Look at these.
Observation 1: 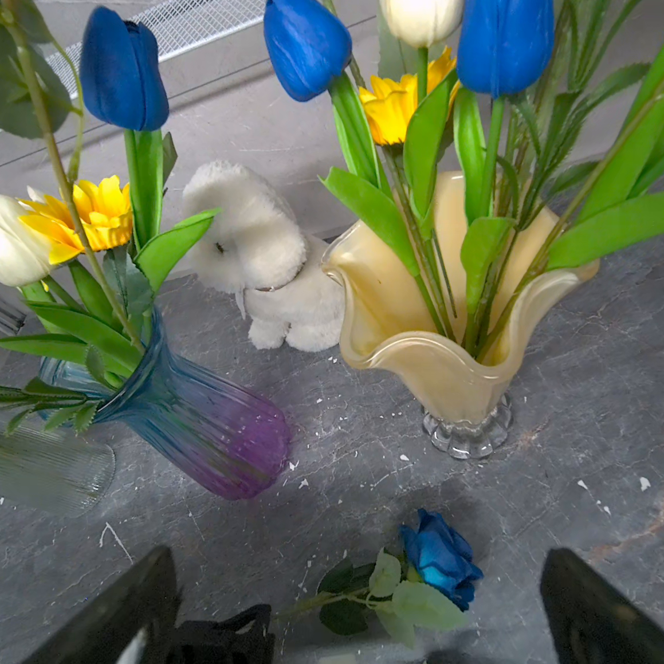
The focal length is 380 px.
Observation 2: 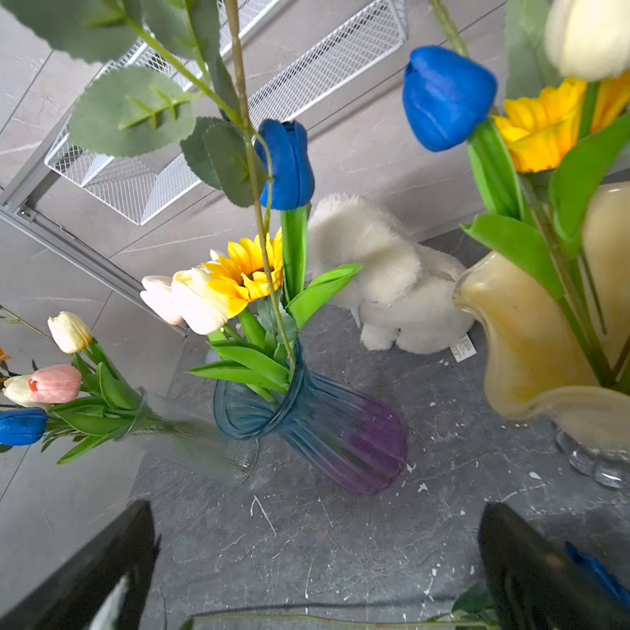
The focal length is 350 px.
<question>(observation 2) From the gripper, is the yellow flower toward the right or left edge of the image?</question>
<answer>right</answer>
